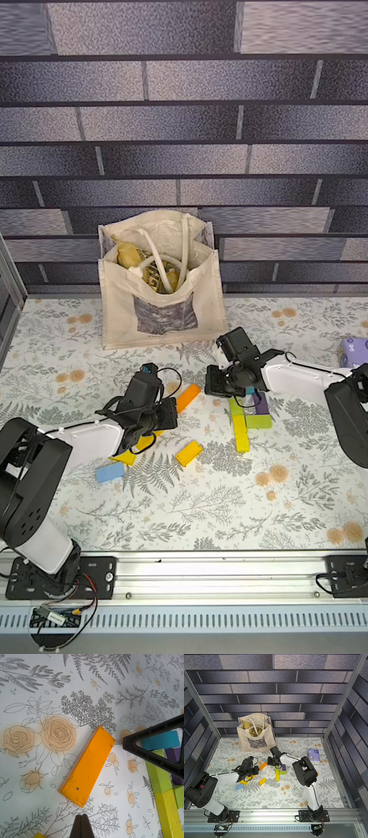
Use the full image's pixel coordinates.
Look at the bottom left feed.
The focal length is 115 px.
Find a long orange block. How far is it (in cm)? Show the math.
Pixel: (87, 766)
Opposite edges: (70, 799), (109, 734)
Size in pixels = sqrt((109 - 70)^2 + (799 - 734)^2) = 76 px
Real size: about 8.6 cm
Depth = focal length * real size / size in pixels = 115 * 8.6 / 76 = 13.0 cm
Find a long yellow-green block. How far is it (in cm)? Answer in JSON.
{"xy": [170, 823], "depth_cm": 16.7}
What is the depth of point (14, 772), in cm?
10.4
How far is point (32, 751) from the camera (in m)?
0.12
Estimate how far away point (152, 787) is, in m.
0.18
